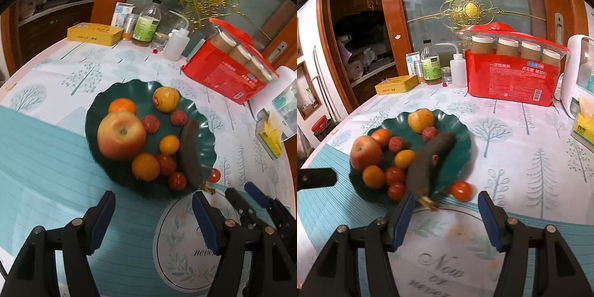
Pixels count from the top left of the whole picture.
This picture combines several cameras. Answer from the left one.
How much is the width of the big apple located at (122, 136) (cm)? I'd put it at 6.5 cm.
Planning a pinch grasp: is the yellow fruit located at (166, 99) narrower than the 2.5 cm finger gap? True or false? false
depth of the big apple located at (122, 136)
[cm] The big apple located at (122, 136) sits about 17.5 cm away.
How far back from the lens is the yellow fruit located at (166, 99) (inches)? Roughly 9.8 in.
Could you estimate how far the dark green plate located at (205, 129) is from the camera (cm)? Approximately 29.2 cm.
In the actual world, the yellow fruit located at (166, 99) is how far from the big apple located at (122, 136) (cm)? Looks like 12.4 cm.
